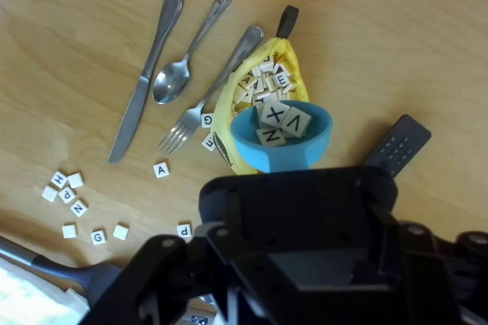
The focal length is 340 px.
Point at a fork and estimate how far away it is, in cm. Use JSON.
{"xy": [191, 121], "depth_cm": 48.1}
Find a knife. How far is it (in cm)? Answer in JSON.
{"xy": [135, 103], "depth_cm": 48.4}
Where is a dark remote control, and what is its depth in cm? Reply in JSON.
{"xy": [398, 145], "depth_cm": 43.3}
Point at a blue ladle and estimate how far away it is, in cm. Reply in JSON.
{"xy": [281, 160], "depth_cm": 19.9}
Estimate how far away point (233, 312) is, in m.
0.10
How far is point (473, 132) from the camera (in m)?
0.45
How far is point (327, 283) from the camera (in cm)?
14.1
